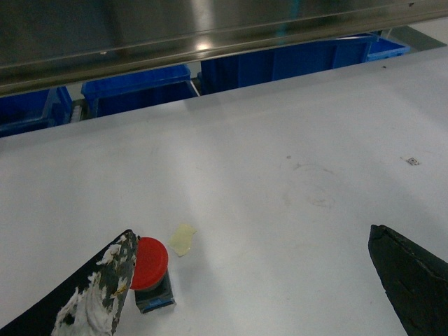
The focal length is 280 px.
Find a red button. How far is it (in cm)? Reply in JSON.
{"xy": [149, 263], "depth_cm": 19.8}
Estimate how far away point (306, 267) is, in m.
0.270
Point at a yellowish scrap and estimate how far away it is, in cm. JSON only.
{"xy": [183, 239], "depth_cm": 28.9}
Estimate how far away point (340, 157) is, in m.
0.365
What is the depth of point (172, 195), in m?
0.327
